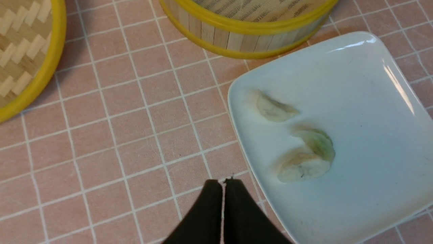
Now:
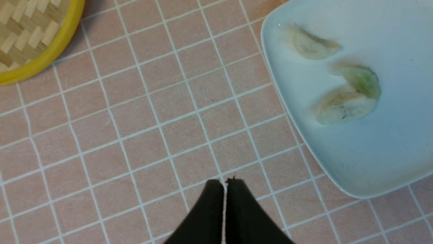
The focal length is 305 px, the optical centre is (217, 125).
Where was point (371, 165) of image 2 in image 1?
[327, 222]
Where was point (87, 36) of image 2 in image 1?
[59, 88]
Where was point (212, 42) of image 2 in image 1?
[183, 100]
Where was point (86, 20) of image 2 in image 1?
[61, 72]
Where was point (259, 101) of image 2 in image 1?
[225, 157]
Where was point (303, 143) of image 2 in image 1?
[265, 200]
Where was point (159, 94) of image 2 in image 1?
[127, 146]
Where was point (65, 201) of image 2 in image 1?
out of view
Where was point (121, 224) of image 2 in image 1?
out of view
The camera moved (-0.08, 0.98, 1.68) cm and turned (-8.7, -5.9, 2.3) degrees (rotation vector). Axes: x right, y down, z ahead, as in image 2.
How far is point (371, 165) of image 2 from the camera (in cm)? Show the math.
Same point in image 1: (327, 222)
Lens distortion: small
Without the rotation = (327, 222) rotated by (8.7, 5.9, -2.3) degrees = (362, 171)
Disparity in x = 362 − 371 = -9 px, too small to triangulate
Depth ≈ 33.7 cm
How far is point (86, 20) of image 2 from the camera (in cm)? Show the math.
Same point in image 1: (61, 72)
Lens distortion: small
Without the rotation = (61, 72) rotated by (8.7, 5.9, -2.3) degrees = (91, 32)
Disparity in y = 32 − 20 = 12 px
Pixels from centre = 32 − 125 = -93 px
Depth = (focal length × move down − pixels from centre × move ahead) ÷ disparity = (305 × 0.98 − (-93) × 1.68) ÷ 12 = (298.9 − (-156.24)) ÷ 12 = 455.14 ÷ 12 = 37.9 cm
